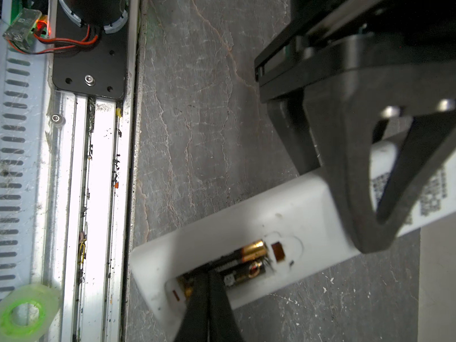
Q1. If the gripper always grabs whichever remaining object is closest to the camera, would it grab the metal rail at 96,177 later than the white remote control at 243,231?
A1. yes

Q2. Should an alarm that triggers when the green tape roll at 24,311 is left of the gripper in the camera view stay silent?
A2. no

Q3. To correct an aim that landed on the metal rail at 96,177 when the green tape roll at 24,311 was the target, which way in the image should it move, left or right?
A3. left

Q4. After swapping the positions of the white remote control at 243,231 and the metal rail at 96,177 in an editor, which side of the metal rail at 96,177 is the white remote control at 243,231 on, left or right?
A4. left

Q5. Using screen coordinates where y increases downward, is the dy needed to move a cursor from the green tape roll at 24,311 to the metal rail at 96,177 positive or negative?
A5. negative

